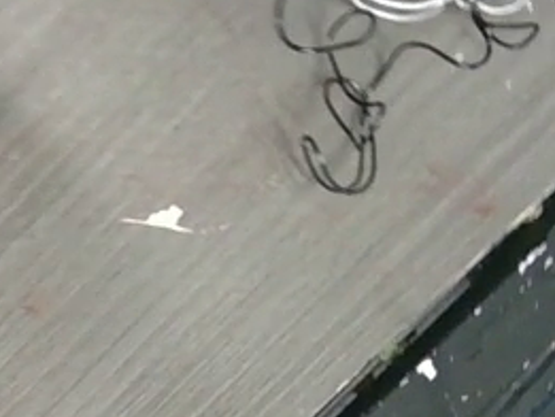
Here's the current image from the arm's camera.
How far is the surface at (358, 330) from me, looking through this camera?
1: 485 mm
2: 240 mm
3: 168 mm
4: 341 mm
4
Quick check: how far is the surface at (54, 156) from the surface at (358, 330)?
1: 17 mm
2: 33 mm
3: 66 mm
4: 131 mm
4
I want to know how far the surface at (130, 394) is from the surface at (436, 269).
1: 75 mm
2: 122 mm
2
